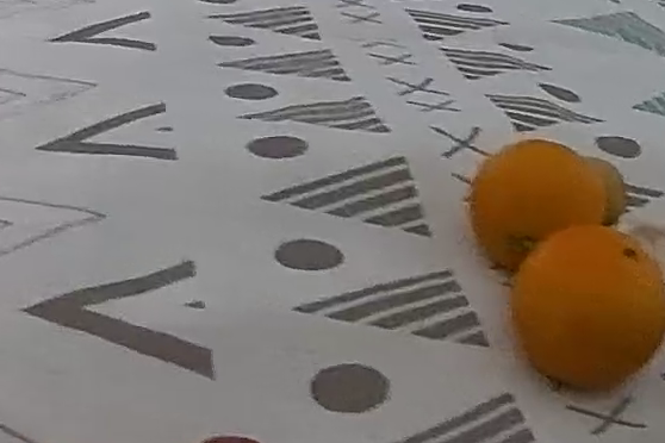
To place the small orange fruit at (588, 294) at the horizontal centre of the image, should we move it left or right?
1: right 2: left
2
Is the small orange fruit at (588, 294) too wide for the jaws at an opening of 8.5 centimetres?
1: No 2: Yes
1
